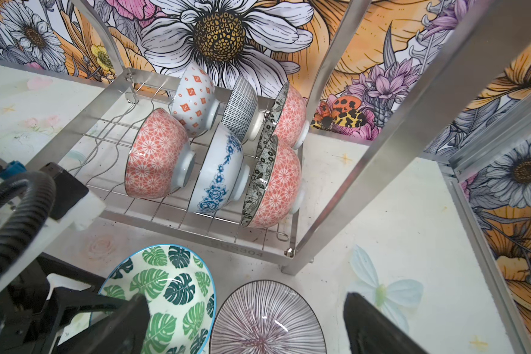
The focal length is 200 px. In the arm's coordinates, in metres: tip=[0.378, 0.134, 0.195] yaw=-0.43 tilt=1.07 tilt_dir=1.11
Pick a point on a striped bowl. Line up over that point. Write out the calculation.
Striped bowl: pixel (266, 323)
Spot straight below the gripper: (235, 323)
Error right in the picture ≈ 0.037 m
Error up in the picture ≈ 0.001 m
Picture right, in the arm's axes = (cos(yaw), sin(yaw)) = (cos(-0.43), sin(-0.43)) = (0.909, -0.417)
Picture up, in the arm's axes = (-sin(yaw), cos(yaw)) = (0.417, 0.909)
Move = error right × picture right + error up × picture up = 0.037 × (0.909, -0.417) + 0.001 × (0.417, 0.909) = (0.034, -0.015) m
New position = tip + move = (0.378, 0.134) + (0.034, -0.015) = (0.412, 0.119) m
Length of the move = √(0.034² + (-0.015)²) = 0.037 m
Already lined up (within 0.02 m)? 0.037 ≥ 0.02, so no
